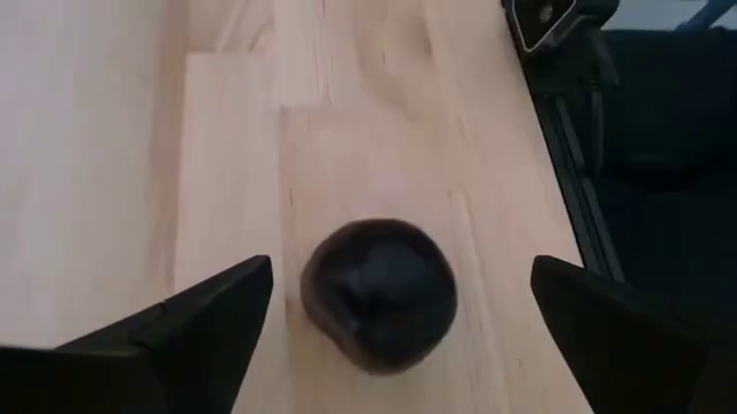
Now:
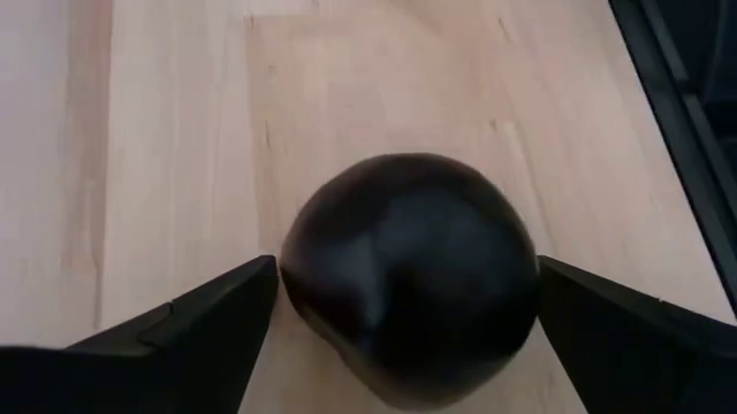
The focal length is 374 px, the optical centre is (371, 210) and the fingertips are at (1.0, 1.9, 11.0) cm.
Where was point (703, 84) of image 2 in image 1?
[593, 169]
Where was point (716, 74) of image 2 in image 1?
[602, 162]
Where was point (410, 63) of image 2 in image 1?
[394, 148]
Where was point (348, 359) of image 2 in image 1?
[341, 342]
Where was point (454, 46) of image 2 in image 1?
[426, 137]
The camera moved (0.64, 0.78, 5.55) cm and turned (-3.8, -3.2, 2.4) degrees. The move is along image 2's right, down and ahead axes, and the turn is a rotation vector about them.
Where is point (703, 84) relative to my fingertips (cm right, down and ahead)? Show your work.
Same point in image 1: (593, 169)
Lens distortion: small
Corrected for the turn = (593, 169) rotated by (3.8, 3.2, -2.4) degrees = (622, 132)
Parallax in x = 622 - 703 = -81 px
Pixels from centre = 622 - 371 = 251 px
Depth = (focal length * move right - pixels from centre * move ahead) / parallax = (374 * 0.64 - 251 * 5.55) / (-81) = (239.36 - 1393.05) / (-81) = -1153.69 / (-81) = 14.2 cm
Right of the camera = (x - centre x) * depth / focal length = (703 - 371) * 14.2 / 374 = 12.6 cm
Down from the camera = (y - centre y) * depth / focal length = (84 - 210) * 14.2 / 374 = -4.8 cm
From the fingertips = (right, down, depth) - fingertips = (12.6, -4.8, 14.2) - (1.0, 1.9, 11.0) = (11.6, -6.7, 3.2) cm
Would the fingertips close on that exact spot? no
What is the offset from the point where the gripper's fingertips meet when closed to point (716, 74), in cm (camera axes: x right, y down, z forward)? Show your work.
Same point in image 1: (602, 162)
Lens distortion: small
Corrected for the turn = (602, 162) rotated by (3.8, 3.2, -2.4) degrees = (632, 124)
Parallax in x = 632 - 716 = -84 px
Pixels from centre = 632 - 371 = 261 px
Depth = (focal length * move right - pixels from centre * move ahead) / parallax = (374 * 0.64 - 261 * 5.55) / (-84) = (239.36 - 1448.55) / (-84) = -1209.19 / (-84) = 14.4 cm
Right of the camera = (x - centre x) * depth / focal length = (716 - 371) * 14.4 / 374 = 13.3 cm
Down from the camera = (y - centre y) * depth / focal length = (74 - 210) * 14.4 / 374 = -5.2 cm
From the fingertips = (right, down, depth) - fingertips = (13.3, -5.2, 14.4) - (1.0, 1.9, 11.0) = (12.3, -7.1, 3.4) cm
Would the fingertips close on that exact spot? no
